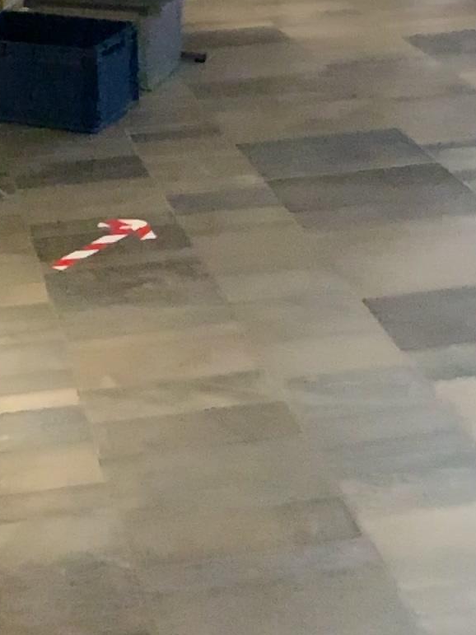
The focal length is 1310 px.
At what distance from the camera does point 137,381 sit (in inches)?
122

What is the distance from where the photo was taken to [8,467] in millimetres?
2771

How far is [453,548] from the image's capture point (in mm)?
2550

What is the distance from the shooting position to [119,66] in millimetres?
4756

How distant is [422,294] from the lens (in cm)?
348

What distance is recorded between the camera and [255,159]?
4.37 meters

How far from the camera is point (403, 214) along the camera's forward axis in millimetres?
3946

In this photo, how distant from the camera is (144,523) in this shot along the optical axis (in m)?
2.61
